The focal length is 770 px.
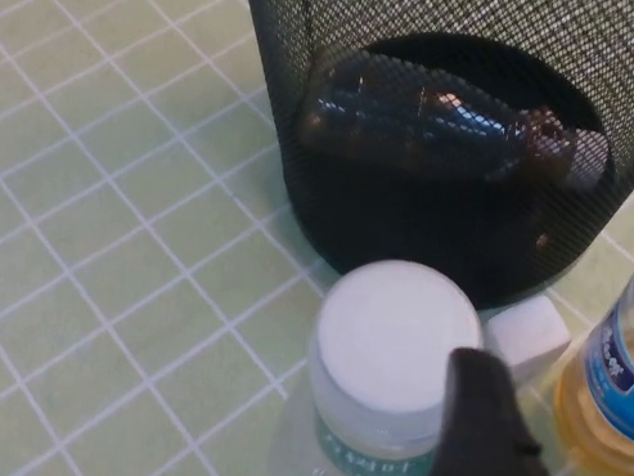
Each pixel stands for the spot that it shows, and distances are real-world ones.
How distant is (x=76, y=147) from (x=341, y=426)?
1.090 ft

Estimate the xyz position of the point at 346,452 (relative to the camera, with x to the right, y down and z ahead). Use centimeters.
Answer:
(0.7, 5.4, 19.6)

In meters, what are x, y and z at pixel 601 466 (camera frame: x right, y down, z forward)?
(0.122, 0.099, 0.332)

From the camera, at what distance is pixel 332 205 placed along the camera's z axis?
0.391 meters

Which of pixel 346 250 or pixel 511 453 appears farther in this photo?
pixel 346 250

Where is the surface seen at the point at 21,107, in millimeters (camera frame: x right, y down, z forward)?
(-179, -79, 482)

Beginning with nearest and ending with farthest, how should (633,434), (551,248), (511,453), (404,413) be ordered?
1. (511,453)
2. (404,413)
3. (633,434)
4. (551,248)

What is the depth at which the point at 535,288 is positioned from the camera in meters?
0.396

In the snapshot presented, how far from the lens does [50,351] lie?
0.396 m

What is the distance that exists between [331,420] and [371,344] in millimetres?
24

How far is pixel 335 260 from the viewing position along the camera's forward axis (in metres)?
0.405

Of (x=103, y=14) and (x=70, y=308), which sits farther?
(x=103, y=14)

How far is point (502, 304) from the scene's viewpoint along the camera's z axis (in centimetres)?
39.5

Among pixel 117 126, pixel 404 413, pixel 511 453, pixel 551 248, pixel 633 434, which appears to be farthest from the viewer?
pixel 117 126

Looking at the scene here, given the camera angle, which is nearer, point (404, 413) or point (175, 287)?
point (404, 413)

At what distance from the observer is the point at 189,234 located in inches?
16.91

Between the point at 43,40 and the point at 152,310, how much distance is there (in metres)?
0.216

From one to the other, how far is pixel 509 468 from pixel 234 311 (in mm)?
330

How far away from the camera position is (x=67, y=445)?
37.1 cm

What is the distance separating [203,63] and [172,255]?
0.461 ft

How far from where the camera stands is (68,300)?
0.411 m

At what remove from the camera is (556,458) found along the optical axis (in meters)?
0.356

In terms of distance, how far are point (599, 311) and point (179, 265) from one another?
8.70 inches
